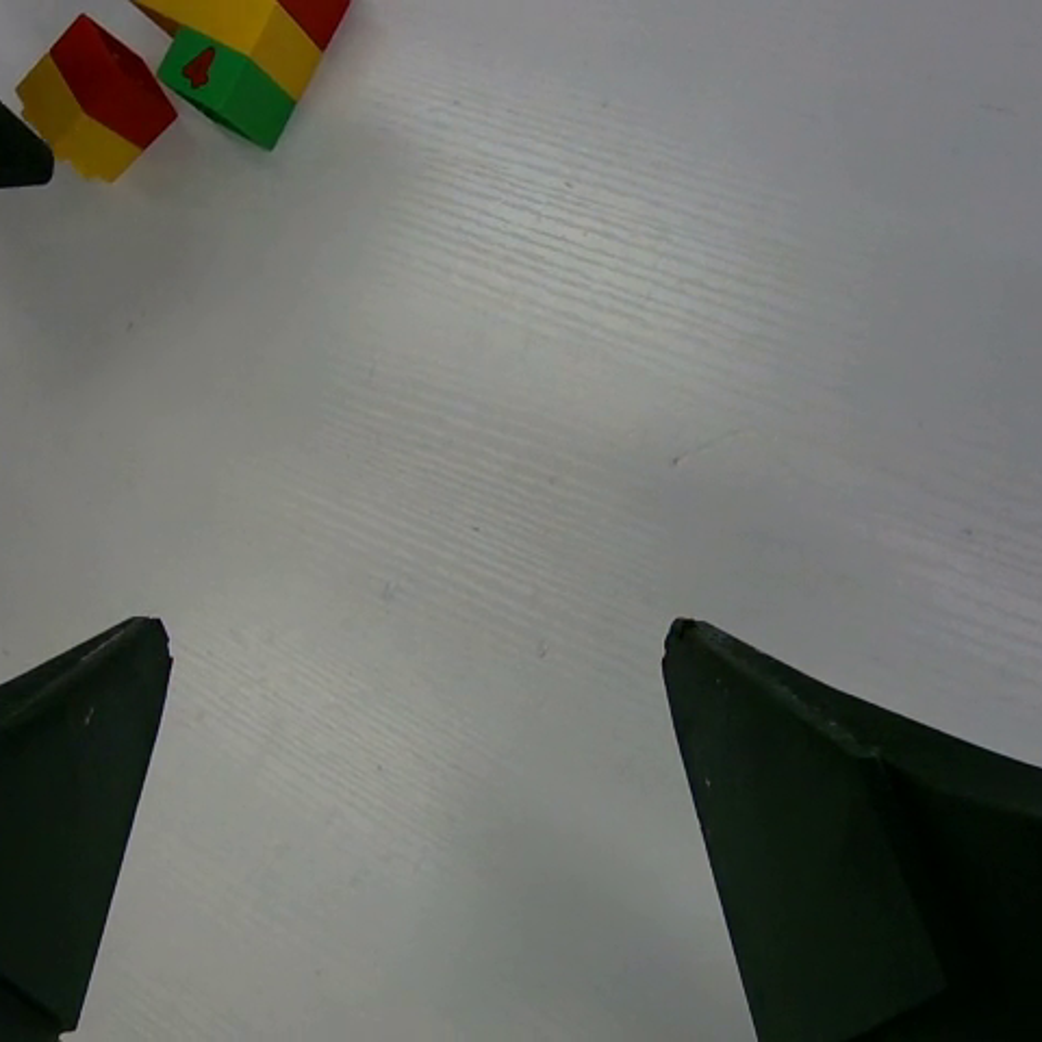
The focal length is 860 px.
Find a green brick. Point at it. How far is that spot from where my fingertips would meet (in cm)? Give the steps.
Where the fingertips would meet: pixel (411, 637), depth ~ 14.9 cm
Green brick: pixel (237, 92), depth ~ 27.3 cm
Ahead = object depth - fingertip depth = 27.3 - 14.9 = 12.4 cm
Right of the fingertips ~ -5.6 cm
Down from the fingertips ~ -15.7 cm
Straight-line distance = sqrt(ahead**2 + right**2 + down**2) = sqrt(12.4**2 + (-5.6)**2 + (-15.7)**2) = 20.8 cm
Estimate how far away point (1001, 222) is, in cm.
21.6
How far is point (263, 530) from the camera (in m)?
0.295
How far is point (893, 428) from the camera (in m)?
0.224
